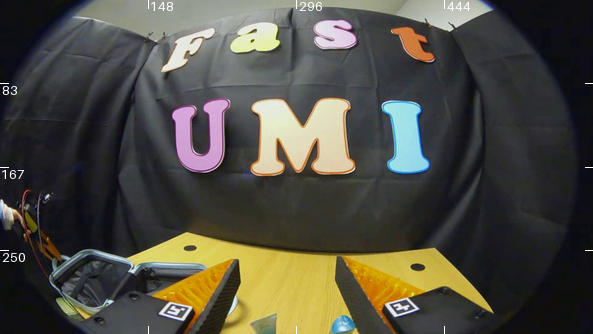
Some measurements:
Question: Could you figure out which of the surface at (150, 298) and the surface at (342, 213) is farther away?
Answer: The surface at (342, 213).

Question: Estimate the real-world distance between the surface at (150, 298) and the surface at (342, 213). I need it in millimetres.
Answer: 634 millimetres.

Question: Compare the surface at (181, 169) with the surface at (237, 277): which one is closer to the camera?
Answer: The surface at (237, 277).

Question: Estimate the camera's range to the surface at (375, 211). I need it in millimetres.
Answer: 621 millimetres.

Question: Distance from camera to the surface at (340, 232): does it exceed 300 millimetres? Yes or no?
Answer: Yes.

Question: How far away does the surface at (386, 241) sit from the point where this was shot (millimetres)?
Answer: 629 millimetres.

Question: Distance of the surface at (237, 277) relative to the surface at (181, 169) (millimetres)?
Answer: 717 millimetres.

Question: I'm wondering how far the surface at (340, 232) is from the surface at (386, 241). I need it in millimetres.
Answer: 196 millimetres.

